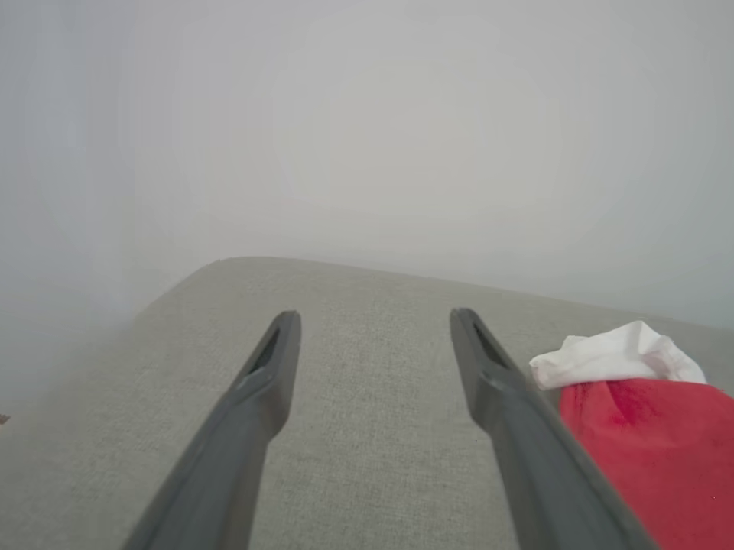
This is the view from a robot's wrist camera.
**Question:** Less than 40 centimeters from the camera: is that where the point at (330, 148) is? True or false?
**Answer:** False

**Question:** Less than 10 centimeters from the camera: is that where the point at (63, 481) is? True or false?
**Answer:** False

**Question:** Less than 90 centimeters from the camera: is that where the point at (560, 108) is? True or false?
**Answer:** True

**Question:** Less than 34 centimeters from the camera: is that where the point at (474, 523) is? True or false?
**Answer:** True

**Question:** Less than 25 centimeters from the camera: is that where the point at (348, 139) is? True or false?
**Answer:** False

**Question:** Less than 20 centimeters from the camera: is that where the point at (127, 81) is? True or false?
**Answer:** False

